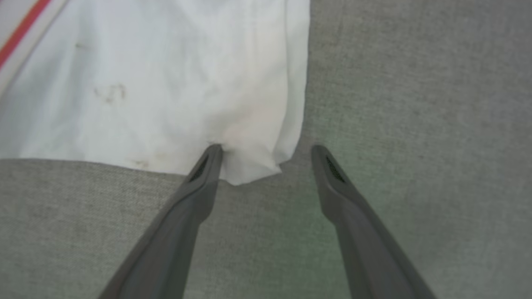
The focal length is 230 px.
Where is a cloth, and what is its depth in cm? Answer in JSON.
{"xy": [157, 71], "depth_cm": 9.4}
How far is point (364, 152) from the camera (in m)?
0.11
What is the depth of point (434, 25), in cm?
10.5
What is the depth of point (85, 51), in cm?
9.1
